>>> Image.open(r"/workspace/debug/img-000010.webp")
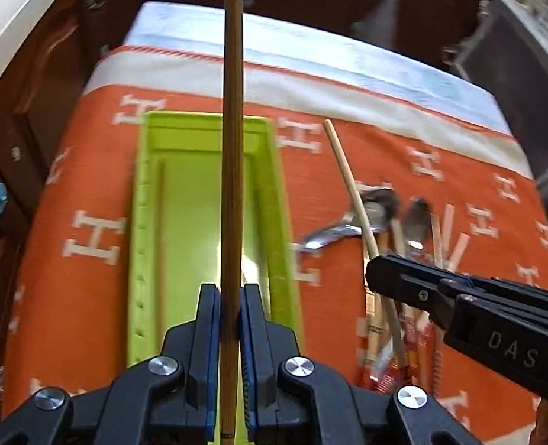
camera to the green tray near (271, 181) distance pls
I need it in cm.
about 31.3 cm

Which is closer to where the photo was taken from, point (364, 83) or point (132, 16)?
point (364, 83)

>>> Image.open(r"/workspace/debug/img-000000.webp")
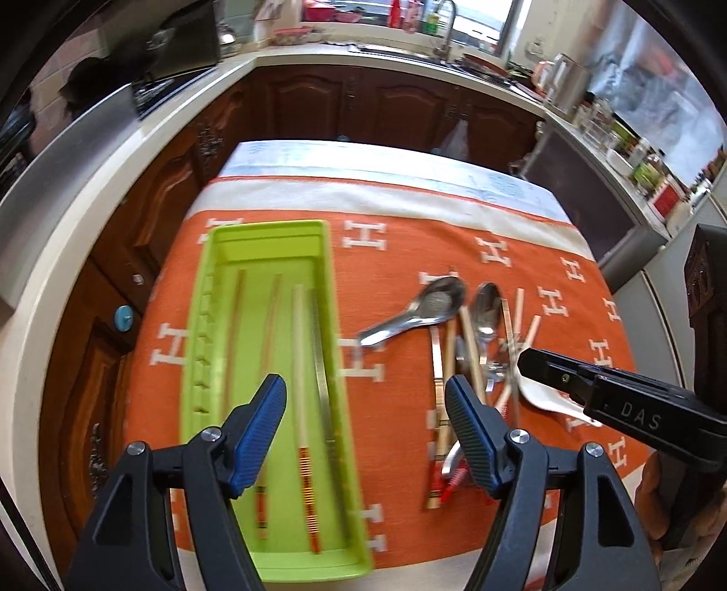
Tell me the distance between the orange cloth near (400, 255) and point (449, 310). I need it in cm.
about 8.8 cm

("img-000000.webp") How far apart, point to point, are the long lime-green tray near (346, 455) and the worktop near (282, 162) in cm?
about 41.6 cm

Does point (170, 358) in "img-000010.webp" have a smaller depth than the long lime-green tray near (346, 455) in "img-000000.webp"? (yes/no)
yes

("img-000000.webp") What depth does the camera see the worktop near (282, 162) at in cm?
about 39.0 cm

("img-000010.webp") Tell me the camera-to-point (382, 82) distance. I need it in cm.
about 50.3 cm

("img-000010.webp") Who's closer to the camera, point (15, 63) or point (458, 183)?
point (15, 63)

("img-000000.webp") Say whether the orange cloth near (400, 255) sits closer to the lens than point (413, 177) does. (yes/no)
yes

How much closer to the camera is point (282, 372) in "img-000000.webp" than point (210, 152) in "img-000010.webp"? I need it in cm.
12.1 cm

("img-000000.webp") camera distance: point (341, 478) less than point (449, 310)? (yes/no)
yes

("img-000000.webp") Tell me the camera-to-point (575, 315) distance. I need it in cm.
about 31.2 cm

